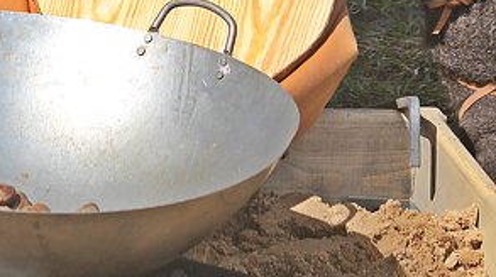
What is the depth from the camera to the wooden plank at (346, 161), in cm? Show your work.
Edges: (264, 186), (410, 188)
True size parallel to the image plane ≈ 15.7 cm
Apparent size = √((410 - 264)² + (188 - 186)²) = 146 px
Focal length ≈ 3390 px
Distance = focal length · true size / apparent size = 3390 · 15.7 / 146 = 364.5 cm
